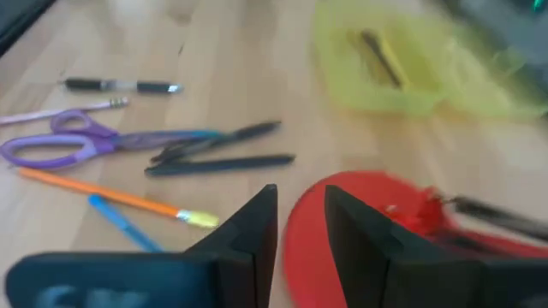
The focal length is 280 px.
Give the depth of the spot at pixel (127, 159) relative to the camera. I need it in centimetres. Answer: 26.6cm.
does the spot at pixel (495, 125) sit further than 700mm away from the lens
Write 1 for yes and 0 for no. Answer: 0
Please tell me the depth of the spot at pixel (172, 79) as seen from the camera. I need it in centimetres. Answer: 34.9cm.
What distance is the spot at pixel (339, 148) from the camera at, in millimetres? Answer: 295mm.
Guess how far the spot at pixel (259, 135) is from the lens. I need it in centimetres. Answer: 29.8cm.
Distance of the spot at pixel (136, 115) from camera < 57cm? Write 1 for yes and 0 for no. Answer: 1
